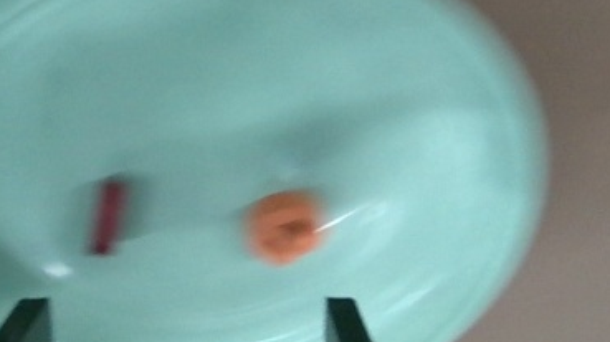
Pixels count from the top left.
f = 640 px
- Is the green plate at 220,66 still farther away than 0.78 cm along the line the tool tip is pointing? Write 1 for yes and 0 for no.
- 1
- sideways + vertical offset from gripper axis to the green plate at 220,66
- 0.8 cm to the right, 6.5 cm up
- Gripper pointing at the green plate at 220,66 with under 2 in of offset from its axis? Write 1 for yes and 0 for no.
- 0
